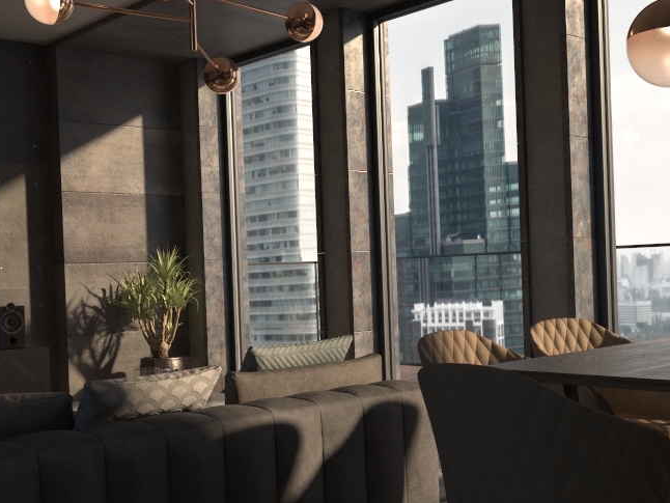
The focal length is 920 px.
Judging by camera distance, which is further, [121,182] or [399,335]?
[121,182]

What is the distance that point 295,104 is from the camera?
7.72 m

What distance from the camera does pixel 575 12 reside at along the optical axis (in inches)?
216

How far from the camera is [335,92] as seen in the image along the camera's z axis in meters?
6.95

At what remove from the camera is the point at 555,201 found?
217 inches

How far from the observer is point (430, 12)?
21.6 feet

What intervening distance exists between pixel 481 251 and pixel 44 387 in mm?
3553

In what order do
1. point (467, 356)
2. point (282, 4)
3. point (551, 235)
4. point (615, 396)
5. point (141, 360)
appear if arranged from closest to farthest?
1. point (467, 356)
2. point (615, 396)
3. point (551, 235)
4. point (282, 4)
5. point (141, 360)

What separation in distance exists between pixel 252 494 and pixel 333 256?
4.06 m

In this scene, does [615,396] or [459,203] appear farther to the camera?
[459,203]

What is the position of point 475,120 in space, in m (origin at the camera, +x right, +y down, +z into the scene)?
(0.97, -0.89, 6.30)

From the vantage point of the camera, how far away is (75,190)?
7.77m

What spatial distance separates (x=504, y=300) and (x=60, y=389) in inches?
154

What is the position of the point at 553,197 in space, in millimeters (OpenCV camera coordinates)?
(1319, -325, 5519)

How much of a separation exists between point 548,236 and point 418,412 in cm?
231

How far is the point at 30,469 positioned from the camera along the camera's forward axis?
253 centimetres

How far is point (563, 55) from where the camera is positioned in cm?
543

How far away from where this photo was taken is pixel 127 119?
320 inches

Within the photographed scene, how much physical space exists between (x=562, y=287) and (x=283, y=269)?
2.99m

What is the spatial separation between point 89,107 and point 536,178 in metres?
4.11

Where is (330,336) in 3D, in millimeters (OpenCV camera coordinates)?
(-35, 655, 7020)

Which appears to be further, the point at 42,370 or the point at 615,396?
the point at 42,370

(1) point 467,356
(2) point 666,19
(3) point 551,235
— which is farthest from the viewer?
(3) point 551,235
